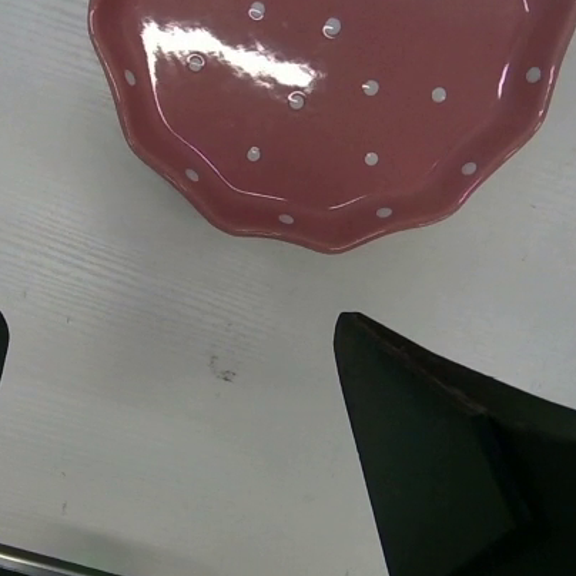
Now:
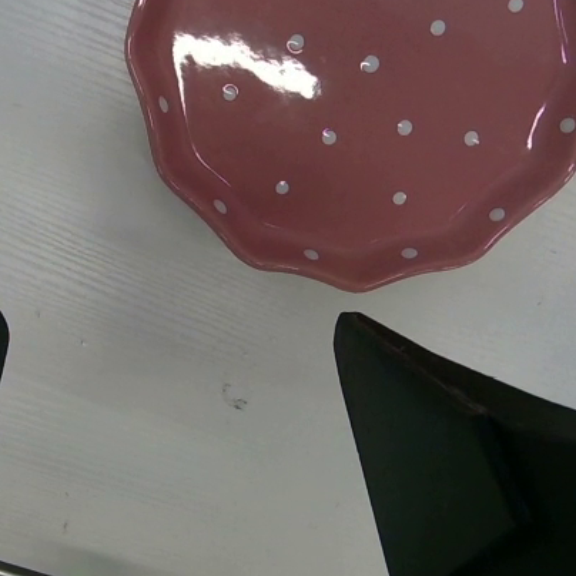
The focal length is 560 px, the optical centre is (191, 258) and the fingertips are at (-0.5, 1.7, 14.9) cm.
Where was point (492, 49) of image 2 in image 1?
[453, 4]
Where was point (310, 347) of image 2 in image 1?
[294, 316]
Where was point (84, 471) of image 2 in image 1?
[80, 450]
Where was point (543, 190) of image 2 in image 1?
[514, 141]
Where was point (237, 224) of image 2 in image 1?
[210, 192]
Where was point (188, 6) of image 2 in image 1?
out of view
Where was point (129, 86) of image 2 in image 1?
[96, 63]
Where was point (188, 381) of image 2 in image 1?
[176, 355]
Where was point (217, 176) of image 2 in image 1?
[188, 145]
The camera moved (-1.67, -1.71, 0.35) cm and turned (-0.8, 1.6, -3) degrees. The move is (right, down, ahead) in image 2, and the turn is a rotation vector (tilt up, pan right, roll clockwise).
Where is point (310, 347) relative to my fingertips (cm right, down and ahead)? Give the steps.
Same point in image 1: (294, 316)
Lens distortion: small
Without the rotation = (294, 316) rotated by (0.8, -1.6, 3) degrees = (275, 313)
Parallax in x = 275 − 310 = -35 px
Pixels from centre = 275 − 191 = 84 px
Depth = (focal length × move right − pixels from centre × move ahead) ÷ parallax = (560 × (-1.67) − 84 × 0.35) ÷ (-35) = (-935.2 − 29.4) ÷ (-35) = -964.6 ÷ (-35) = 27.6 cm
Right of the camera = (x − centre x) × depth ÷ focal length = (310 − 191) × 27.6 ÷ 560 = 5.9 cm
Down from the camera = (y − centre y) × depth ÷ focal length = (347 − 258) × 27.6 ÷ 560 = 4.4 cm
Offset = (right, down, depth) − fingertips = (5.9, 4.4, 27.6) − (-0.5, 1.7, 14.9) = (6.4, 2.7, 12.7) cm
Would the fingertips close on that exact spot? no
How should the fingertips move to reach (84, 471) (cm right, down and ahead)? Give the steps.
Same point in image 1: (80, 450)
Lens distortion: small
Without the rotation = (80, 450) rotated by (0.8, -1.6, 3) degrees = (54, 436)
Parallax in y = 436 − 471 = -35 px
Pixels from centre = 436 − 258 = 178 px
Depth = (focal length × move down − pixels from centre × move ahead) ÷ parallax = (560 × (-1.71) − 178 × 0.35) ÷ (-35) = (-957.6 − 62.3) ÷ (-35) = -1019.9 ÷ (-35) = 29.1 cm
Right of the camera = (x − centre x) × depth ÷ focal length = (84 − 191) × 29.1 ÷ 560 = -5.6 cm
Down from the camera = (y − centre y) × depth ÷ focal length = (471 − 258) × 29.1 ÷ 560 = 11.1 cm
Offset = (right, down, depth) − fingertips = (-5.6, 11.1, 29.1) − (-0.5, 1.7, 14.9) = (-5.1, 9.4, 14.2) cm
Would the fingertips close on that exact spot? no
